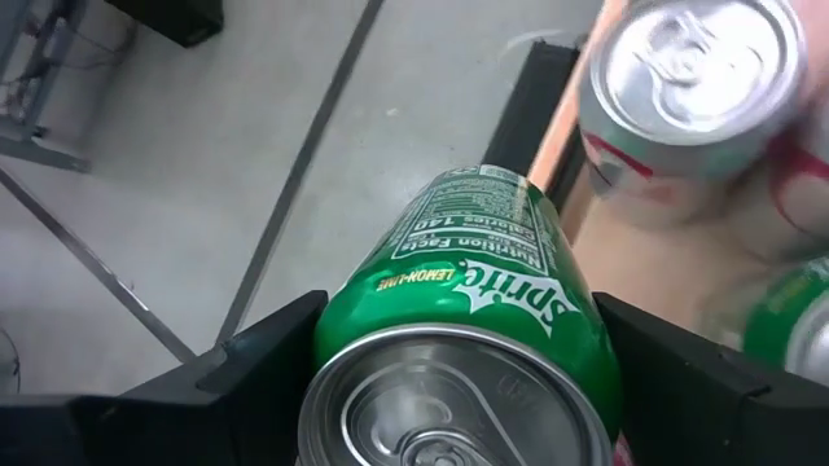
The green Sprite can at x=479, y=311 — depth?
=> That's 69mm.
